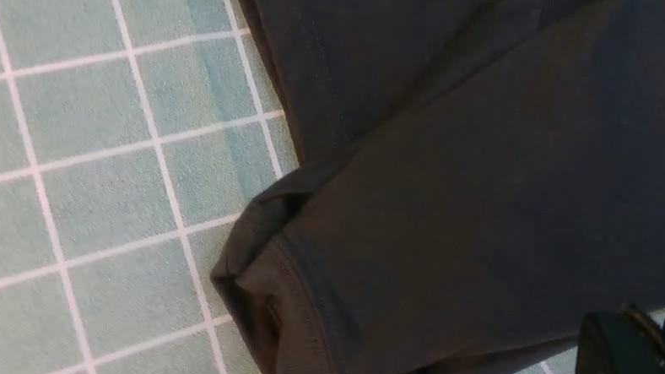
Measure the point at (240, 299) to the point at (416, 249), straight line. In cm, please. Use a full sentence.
The real-world distance between the point at (240, 299) and the point at (416, 249) is approximately 7.8 centimeters.

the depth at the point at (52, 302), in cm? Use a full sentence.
The camera is separated from the point at (52, 302) by 32.1 centimeters.

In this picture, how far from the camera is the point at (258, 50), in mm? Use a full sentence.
The distance from the camera to the point at (258, 50) is 366 millimeters.

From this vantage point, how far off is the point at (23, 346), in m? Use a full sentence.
The point at (23, 346) lies at roughly 0.314 meters from the camera.

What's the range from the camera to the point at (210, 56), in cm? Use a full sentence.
In camera coordinates, the point at (210, 56) has a depth of 35.9 centimeters.

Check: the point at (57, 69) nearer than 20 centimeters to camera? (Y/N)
N.

